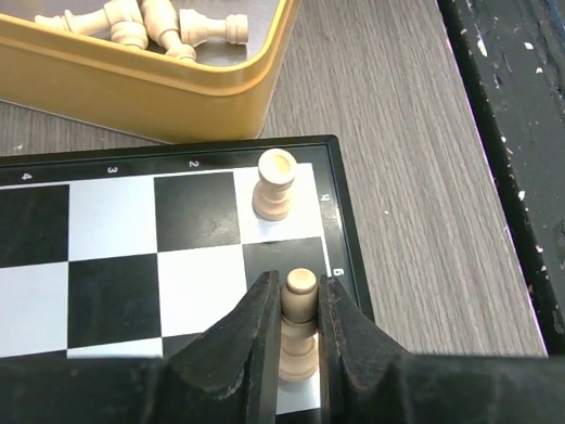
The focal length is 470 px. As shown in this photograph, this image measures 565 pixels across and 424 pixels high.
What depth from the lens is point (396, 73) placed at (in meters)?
0.243

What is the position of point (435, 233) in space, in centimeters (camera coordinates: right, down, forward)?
(7.0, 1.0, 21.0)

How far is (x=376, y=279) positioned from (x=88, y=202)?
0.395 ft

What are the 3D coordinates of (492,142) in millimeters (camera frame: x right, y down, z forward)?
(107, -35, 234)

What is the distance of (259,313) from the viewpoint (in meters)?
0.108

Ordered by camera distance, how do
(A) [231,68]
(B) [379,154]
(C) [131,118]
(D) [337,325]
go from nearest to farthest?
(D) [337,325], (A) [231,68], (C) [131,118], (B) [379,154]

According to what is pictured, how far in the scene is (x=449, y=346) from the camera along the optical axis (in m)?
0.191

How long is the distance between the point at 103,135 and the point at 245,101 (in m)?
0.074

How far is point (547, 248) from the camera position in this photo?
212 millimetres

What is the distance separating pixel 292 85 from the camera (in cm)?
23.3

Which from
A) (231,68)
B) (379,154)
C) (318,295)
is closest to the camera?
(318,295)

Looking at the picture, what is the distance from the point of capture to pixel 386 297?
0.196 meters

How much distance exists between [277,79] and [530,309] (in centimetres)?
15.7

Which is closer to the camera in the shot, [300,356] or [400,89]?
[300,356]

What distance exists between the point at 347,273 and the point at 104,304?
90mm

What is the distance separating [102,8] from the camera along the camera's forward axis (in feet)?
0.770

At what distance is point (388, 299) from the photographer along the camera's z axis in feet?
0.643

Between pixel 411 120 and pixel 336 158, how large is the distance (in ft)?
0.182

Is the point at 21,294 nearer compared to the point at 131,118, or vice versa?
the point at 21,294

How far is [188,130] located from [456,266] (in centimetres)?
13.0

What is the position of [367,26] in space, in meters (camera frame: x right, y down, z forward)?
(0.046, -0.099, 0.253)

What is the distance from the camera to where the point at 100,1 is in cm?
23.7

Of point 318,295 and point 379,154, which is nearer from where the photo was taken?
point 318,295
